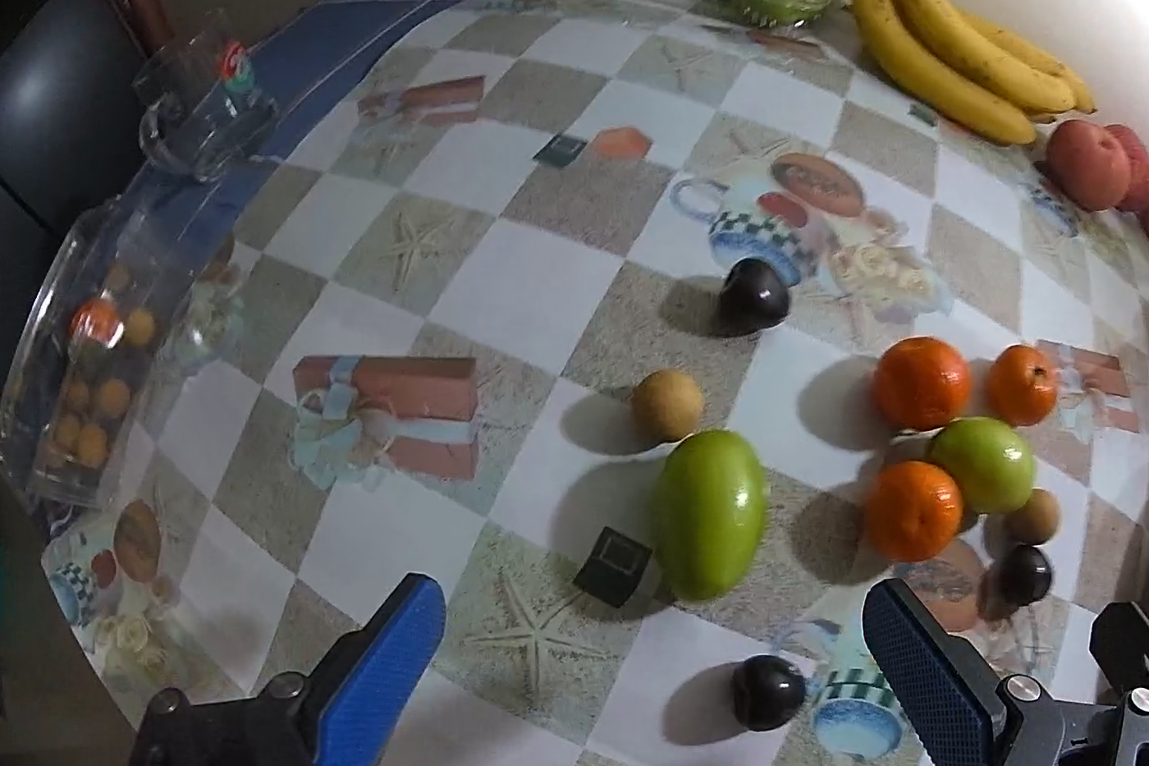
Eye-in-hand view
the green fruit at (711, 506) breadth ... 3.5 centimetres
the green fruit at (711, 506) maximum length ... 5.2 centimetres
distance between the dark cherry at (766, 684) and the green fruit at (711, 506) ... 6.2 centimetres
